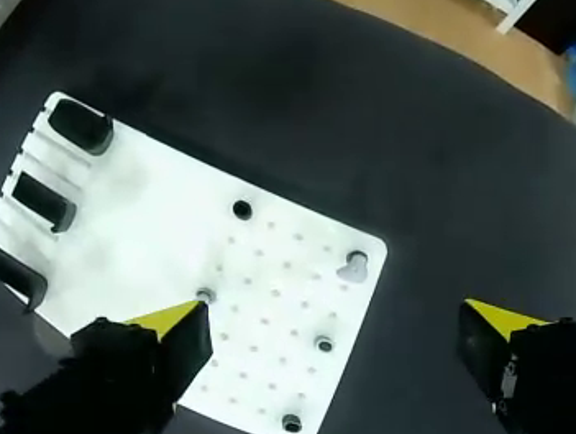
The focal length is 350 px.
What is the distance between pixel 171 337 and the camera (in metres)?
0.087

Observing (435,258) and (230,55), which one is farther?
(230,55)

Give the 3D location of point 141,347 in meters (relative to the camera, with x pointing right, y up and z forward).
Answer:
(-0.035, -0.031, 0.073)

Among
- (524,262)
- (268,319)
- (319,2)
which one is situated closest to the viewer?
(268,319)

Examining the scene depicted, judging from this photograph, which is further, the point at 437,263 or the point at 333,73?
the point at 333,73

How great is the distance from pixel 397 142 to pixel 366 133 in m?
0.025

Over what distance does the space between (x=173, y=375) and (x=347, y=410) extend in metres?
0.171

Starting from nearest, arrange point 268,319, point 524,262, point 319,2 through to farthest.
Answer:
point 268,319 → point 524,262 → point 319,2

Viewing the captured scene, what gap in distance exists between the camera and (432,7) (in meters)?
1.197

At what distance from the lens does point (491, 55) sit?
1.174 metres

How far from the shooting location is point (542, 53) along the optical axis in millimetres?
1205

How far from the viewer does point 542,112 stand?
268 millimetres

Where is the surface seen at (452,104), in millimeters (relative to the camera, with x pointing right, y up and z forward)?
(138, 95, 260)

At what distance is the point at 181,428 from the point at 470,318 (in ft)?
0.691

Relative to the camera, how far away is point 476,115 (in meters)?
0.260

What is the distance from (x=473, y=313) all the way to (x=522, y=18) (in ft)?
5.723

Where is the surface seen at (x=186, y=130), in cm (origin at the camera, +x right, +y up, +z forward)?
(-7.6, 6.1, 24.2)

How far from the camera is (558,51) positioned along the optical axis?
1.184 metres

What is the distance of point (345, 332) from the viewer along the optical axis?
0.218 metres

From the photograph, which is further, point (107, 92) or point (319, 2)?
point (319, 2)

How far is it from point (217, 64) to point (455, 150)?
0.204 metres

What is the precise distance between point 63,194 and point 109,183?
0.139 feet

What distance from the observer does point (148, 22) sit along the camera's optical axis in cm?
25.9
